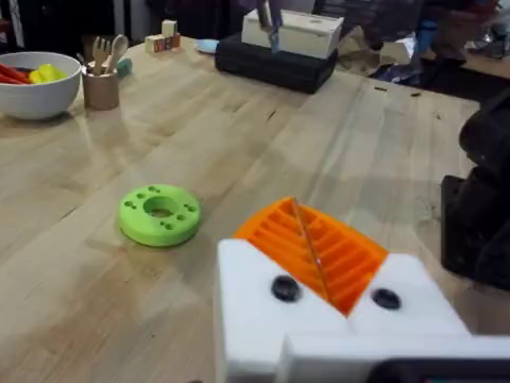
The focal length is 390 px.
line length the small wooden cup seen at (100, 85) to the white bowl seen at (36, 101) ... 110 mm
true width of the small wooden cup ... 56 mm
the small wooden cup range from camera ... 624 mm
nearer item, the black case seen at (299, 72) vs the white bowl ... The white bowl
